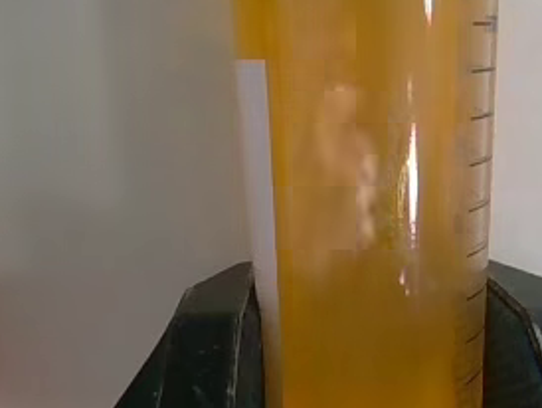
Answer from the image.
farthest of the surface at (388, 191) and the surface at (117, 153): the surface at (117, 153)
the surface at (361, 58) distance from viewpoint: 0.071m
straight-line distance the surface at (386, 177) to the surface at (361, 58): 0.011m
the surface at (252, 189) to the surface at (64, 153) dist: 0.031m
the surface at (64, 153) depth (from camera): 0.100m
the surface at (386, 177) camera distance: 0.073m
